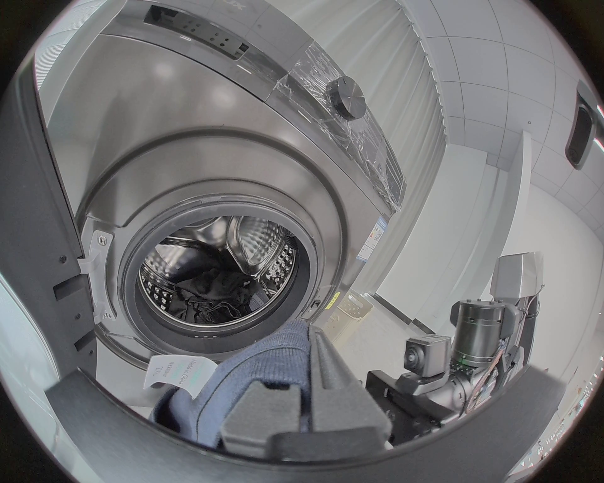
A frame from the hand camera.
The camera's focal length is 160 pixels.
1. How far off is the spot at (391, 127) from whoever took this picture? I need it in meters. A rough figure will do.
Measured from the camera, the spot at (391, 127) is 1.00 meters away.
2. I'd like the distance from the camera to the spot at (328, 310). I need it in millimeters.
Seen from the camera, the spot at (328, 310) lies at a depth of 401 millimeters.
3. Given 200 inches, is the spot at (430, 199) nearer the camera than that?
yes
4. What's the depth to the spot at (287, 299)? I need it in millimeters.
The distance between the lens and the spot at (287, 299) is 356 millimeters.
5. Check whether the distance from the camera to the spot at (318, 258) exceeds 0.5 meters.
no
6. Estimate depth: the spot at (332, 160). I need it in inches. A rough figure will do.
Measured from the camera, the spot at (332, 160) is 8 inches away.
